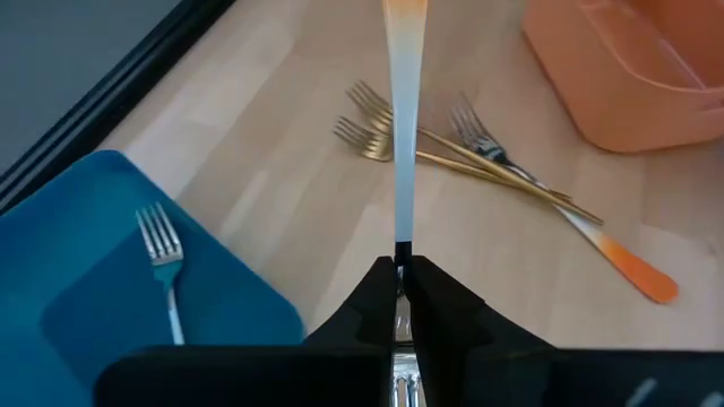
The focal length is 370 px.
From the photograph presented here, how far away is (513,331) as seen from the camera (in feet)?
0.205

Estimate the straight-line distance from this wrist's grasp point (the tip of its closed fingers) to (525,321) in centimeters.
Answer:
15.9

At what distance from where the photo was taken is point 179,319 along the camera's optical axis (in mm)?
240

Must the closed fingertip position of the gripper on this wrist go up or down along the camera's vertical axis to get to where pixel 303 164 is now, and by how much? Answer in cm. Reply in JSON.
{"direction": "up", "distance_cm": 5.4}

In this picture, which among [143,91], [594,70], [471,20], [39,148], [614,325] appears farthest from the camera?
[471,20]

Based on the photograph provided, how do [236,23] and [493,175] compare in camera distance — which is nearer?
[493,175]

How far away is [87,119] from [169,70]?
8.9cm

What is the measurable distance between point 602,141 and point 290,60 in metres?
0.286

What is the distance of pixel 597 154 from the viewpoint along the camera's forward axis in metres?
0.288

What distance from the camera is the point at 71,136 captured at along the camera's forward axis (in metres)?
0.308

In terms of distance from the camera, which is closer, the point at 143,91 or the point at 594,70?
the point at 594,70

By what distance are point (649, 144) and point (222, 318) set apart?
1.093 ft

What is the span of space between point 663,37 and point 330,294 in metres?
0.379

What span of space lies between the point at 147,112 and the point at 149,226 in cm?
13.3

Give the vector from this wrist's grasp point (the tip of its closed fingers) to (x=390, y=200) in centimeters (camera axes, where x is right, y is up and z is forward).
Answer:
(0.9, 2.4, 16.8)

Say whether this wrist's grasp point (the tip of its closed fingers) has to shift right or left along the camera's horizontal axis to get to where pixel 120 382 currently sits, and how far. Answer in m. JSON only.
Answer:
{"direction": "left", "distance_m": 0.034}

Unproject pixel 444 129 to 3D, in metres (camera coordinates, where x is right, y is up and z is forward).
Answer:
(0.066, 0.066, 0.309)

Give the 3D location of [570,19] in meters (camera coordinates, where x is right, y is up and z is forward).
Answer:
(0.153, 0.139, 0.269)

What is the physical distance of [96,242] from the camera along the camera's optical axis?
25.7 cm

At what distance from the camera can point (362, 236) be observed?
0.264 metres

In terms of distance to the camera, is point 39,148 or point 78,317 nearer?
point 78,317

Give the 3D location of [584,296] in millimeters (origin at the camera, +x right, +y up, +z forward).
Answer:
(142, -58, 235)

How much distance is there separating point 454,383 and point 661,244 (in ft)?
0.865

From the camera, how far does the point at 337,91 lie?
13.26 inches

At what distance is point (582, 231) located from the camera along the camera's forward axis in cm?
25.6

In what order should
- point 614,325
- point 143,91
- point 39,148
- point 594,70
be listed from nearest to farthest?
point 614,325, point 594,70, point 39,148, point 143,91

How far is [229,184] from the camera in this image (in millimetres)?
292
